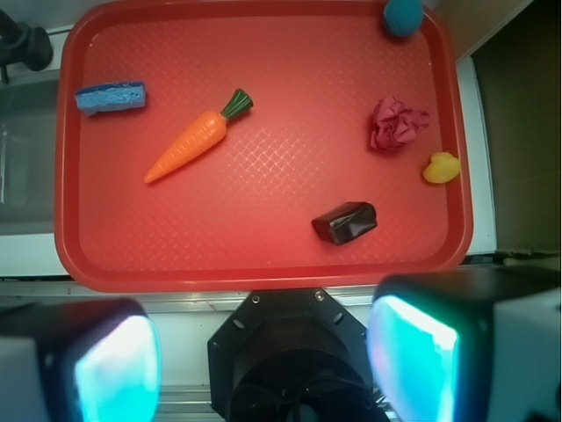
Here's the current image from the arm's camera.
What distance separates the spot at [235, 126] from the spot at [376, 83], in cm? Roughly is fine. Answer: 16 centimetres
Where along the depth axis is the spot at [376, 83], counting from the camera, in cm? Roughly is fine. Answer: 30 centimetres
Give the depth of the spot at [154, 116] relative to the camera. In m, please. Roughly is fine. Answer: 0.30 metres
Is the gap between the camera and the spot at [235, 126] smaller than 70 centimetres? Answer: yes
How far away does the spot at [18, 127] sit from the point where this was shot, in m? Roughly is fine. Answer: 0.31 metres
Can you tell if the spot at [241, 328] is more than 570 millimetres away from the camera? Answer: no
